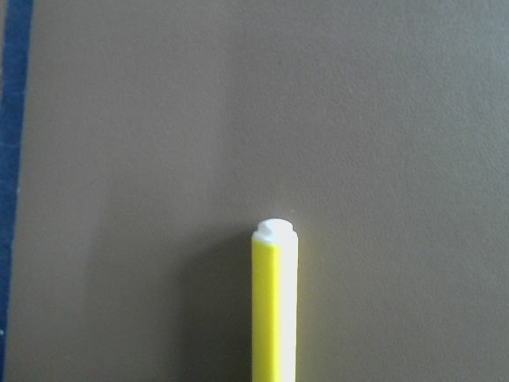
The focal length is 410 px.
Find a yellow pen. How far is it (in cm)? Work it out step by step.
Location: (274, 239)
Endpoints: (252, 300), (296, 300)
Apparent size = 296 − 252 = 44 px
True size ≈ 1.6 cm
Distance = focal length × true size / apparent size = 410 × 1.6 / 44 = 14.9 cm
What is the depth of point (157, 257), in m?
0.155
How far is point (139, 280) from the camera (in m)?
0.156
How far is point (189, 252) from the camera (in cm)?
15.5
